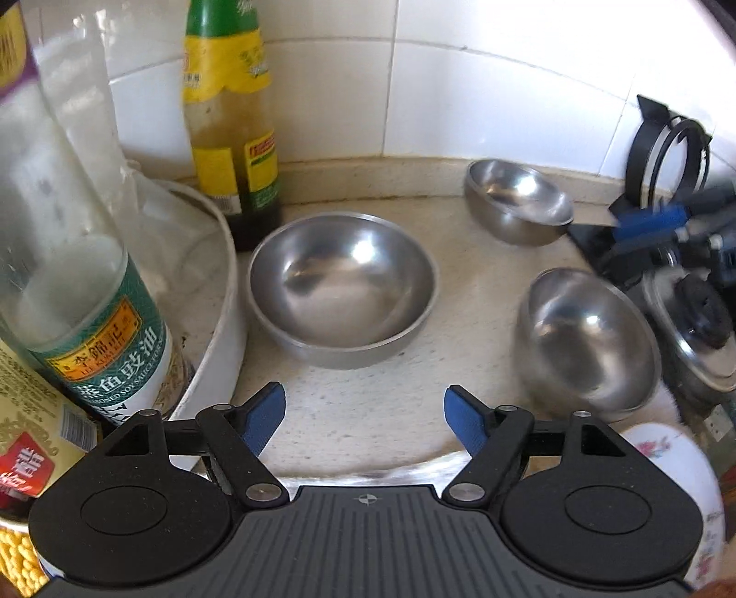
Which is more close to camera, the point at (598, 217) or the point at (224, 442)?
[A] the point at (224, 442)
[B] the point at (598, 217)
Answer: [A]
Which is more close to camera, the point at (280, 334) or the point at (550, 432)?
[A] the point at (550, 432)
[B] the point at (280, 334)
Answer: [A]
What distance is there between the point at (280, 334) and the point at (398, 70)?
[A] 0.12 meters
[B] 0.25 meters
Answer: [B]
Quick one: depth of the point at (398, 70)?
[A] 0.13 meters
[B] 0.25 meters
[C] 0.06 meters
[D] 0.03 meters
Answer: [B]
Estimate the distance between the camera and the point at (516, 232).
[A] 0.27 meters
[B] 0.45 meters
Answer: [A]
